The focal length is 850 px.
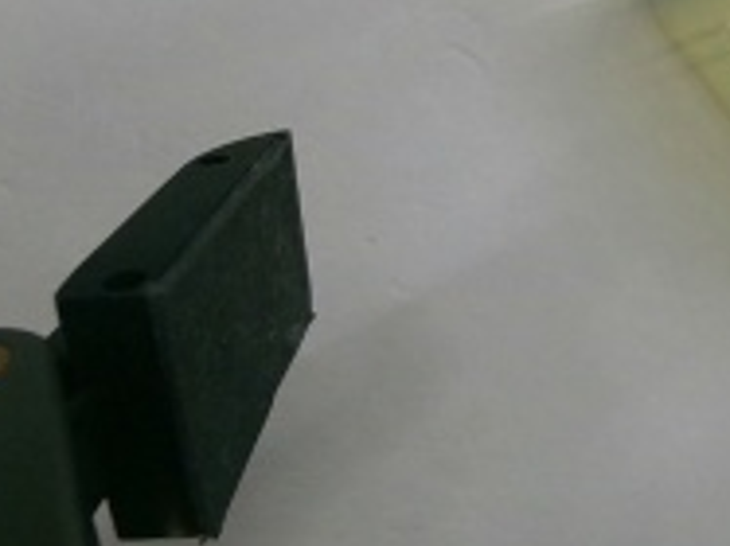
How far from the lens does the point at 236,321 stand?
0.089 m

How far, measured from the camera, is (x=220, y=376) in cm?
8.5

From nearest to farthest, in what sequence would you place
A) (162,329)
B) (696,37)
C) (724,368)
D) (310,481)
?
(162,329) < (310,481) < (724,368) < (696,37)

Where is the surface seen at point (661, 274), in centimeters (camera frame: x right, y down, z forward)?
(5.7, 0.1, 15.6)

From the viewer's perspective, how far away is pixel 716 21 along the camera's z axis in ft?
0.604

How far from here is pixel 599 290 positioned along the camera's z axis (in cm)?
15.2

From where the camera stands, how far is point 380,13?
0.559 feet

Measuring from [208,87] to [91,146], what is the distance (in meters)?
0.022

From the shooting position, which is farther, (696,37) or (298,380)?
(696,37)

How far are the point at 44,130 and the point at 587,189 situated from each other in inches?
3.74

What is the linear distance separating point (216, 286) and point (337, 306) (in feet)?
0.190

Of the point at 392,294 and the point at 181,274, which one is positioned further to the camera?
the point at 392,294

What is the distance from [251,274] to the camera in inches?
3.63

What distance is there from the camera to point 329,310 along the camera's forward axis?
14.0cm

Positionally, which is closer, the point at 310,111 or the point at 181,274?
the point at 181,274

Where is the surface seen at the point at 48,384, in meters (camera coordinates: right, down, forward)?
(-0.025, 0.009, 0.074)

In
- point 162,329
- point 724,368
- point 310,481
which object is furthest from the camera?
point 724,368

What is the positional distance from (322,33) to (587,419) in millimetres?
88

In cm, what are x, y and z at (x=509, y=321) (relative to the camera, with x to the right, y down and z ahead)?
(2.5, 0.8, 14.5)

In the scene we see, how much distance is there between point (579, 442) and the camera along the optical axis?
0.452 ft

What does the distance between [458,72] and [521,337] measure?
5.7cm

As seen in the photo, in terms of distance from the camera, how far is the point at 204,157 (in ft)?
0.334

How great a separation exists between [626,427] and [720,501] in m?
0.020
